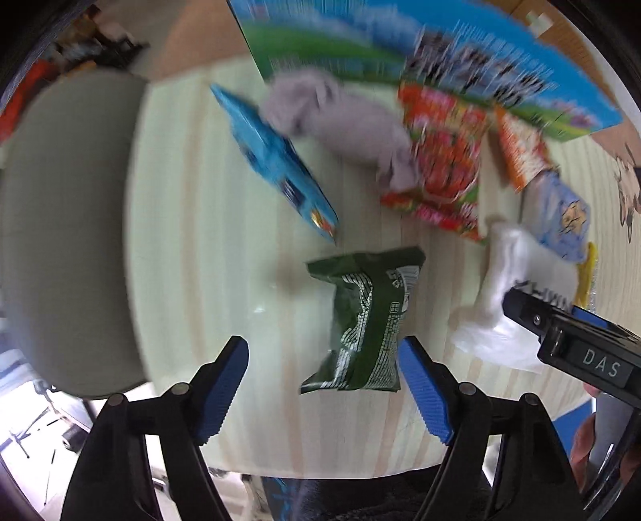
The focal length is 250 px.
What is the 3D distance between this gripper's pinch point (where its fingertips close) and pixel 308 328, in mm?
61

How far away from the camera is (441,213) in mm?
163

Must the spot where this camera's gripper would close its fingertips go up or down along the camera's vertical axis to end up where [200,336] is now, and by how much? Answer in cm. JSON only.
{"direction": "down", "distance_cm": 2.2}

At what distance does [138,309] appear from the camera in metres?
0.194

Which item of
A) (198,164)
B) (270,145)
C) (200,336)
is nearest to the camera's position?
(270,145)

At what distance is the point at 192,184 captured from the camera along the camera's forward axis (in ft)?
0.579

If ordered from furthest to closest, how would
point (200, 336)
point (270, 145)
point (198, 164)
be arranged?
point (200, 336), point (198, 164), point (270, 145)

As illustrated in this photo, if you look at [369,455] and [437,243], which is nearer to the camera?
[437,243]

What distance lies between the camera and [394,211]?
0.570 ft

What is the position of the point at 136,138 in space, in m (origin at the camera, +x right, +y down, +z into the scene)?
(-0.192, -0.139, 0.172)

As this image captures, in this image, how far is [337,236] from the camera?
17.8cm

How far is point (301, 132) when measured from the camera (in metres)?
0.143

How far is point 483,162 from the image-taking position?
163 mm

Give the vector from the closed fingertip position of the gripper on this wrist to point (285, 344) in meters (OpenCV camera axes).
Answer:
(-0.030, 0.024, 0.062)

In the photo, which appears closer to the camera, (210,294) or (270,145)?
(270,145)

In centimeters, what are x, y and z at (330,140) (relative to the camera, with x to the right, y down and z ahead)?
(0.6, -8.7, 14.6)

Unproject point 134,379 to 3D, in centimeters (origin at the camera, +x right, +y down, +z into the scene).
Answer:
(-22.1, 12.6, 20.6)

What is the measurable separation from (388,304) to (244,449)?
0.233 meters

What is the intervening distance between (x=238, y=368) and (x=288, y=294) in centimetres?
9.5

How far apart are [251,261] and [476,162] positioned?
197 millimetres

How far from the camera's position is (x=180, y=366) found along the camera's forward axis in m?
0.200

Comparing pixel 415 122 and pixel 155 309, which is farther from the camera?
pixel 155 309

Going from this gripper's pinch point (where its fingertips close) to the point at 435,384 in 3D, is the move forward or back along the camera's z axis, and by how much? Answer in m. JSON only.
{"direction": "back", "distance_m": 0.062}

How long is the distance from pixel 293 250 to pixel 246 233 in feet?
0.129

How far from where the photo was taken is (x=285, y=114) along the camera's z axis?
13.3 centimetres

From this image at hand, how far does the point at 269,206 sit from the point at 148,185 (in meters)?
0.126

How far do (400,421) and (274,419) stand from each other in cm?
12.2
